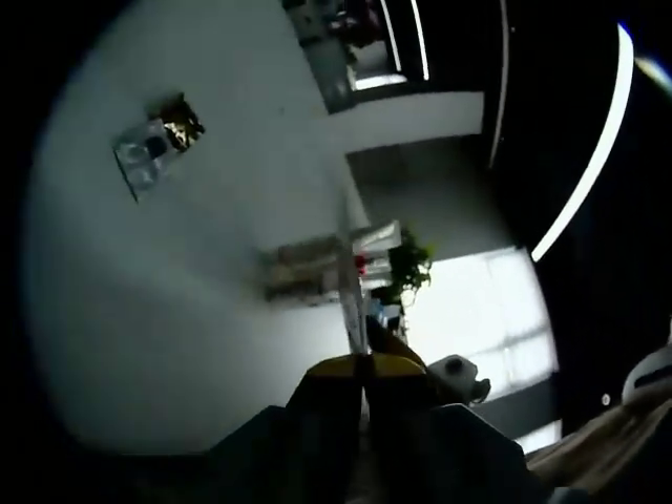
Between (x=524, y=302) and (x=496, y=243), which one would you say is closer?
(x=524, y=302)

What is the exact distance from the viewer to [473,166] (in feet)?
9.641

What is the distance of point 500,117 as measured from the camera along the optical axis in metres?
1.979

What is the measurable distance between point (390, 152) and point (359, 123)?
97.2 centimetres

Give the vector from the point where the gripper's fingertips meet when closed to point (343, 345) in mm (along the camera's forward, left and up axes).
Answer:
(433, 33, -180)

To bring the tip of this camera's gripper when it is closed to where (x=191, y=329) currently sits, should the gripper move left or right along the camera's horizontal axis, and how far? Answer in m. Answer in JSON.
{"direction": "left", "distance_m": 0.144}

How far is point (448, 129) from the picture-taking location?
241.4 cm

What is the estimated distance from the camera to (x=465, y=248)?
2573 millimetres

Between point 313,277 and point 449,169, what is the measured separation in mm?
3363

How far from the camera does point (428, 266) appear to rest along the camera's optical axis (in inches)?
45.53

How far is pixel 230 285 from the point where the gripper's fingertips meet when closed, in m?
0.166

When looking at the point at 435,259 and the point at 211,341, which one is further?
the point at 435,259

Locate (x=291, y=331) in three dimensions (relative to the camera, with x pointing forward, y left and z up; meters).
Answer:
(0.324, 0.102, -0.113)

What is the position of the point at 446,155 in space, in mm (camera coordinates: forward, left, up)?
(3066, -1420, 1630)

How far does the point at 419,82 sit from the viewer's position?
2129 mm

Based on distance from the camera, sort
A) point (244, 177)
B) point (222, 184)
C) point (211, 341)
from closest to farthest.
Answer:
point (211, 341) < point (222, 184) < point (244, 177)

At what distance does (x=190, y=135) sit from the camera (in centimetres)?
16.3

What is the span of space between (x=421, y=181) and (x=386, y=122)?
3.311 feet

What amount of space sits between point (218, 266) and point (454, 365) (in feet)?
0.988

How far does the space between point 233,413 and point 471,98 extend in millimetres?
3199

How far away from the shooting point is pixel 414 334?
2.385m

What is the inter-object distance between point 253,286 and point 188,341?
0.403 ft

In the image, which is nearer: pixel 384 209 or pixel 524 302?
pixel 524 302

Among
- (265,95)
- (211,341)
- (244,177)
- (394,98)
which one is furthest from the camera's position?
(394,98)

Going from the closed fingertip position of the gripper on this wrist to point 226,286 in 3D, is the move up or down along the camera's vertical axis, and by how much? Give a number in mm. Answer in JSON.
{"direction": "up", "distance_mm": 21}

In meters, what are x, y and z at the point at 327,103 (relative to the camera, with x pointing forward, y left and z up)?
(0.970, 0.161, 0.827)

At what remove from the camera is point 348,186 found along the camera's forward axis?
1061 mm
